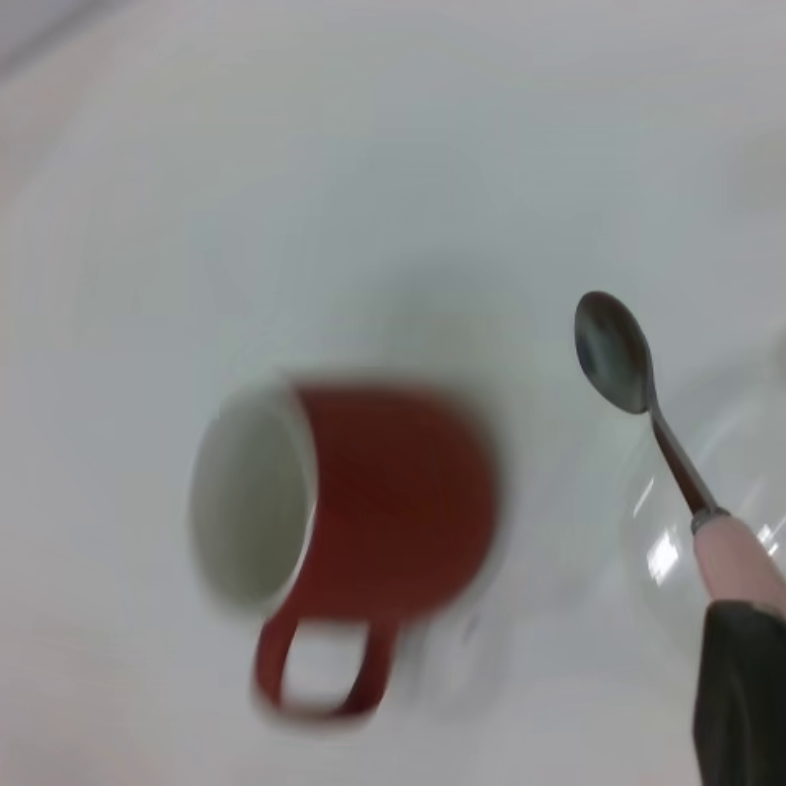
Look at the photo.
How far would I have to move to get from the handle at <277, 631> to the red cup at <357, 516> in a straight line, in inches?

1.9 inches

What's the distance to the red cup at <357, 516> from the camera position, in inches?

12.7 inches

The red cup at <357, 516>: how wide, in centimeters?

10.4 centimeters

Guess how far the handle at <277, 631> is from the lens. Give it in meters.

0.329 meters

